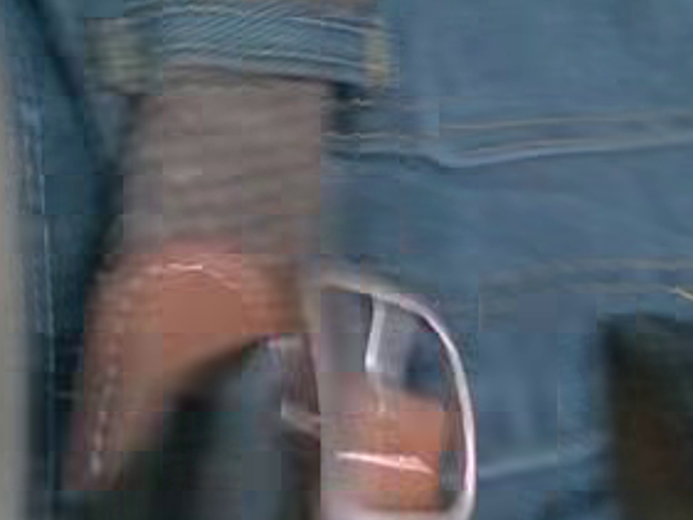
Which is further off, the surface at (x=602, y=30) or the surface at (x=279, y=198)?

surface at (x=602, y=30)

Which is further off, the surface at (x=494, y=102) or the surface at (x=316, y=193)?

surface at (x=494, y=102)

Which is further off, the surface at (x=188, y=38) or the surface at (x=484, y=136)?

surface at (x=484, y=136)

